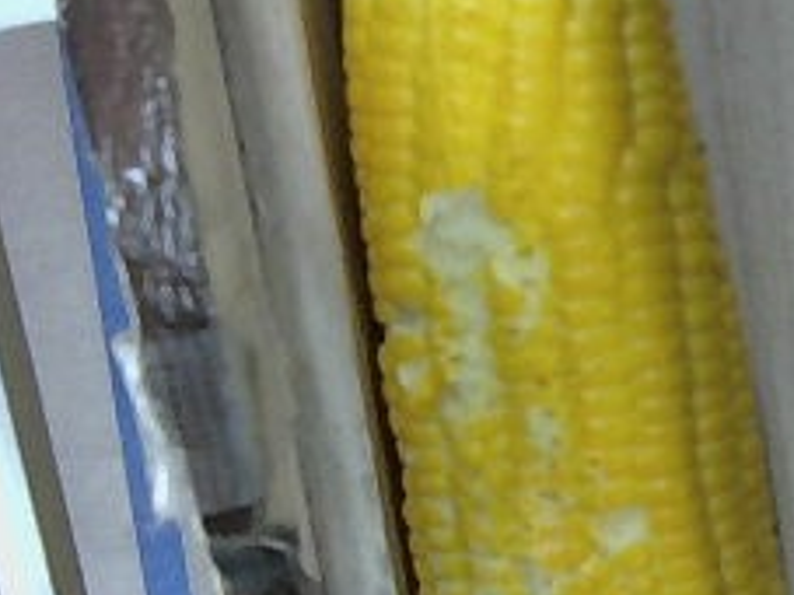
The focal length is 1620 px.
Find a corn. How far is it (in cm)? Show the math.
Position in the image: (564, 362)
Endpoints: (379, 323), (724, 263)
Size in pixels = √((724 − 379)² + (323 − 263)²) = 350 px
Actual size ≈ 4.5 cm
Distance = focal length × actual size ÷ size in pixels = 1620 × 4.5 ÷ 350 = 20.8 cm
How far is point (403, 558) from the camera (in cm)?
21.5
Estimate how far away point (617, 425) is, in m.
0.204
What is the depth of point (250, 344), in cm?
17.9
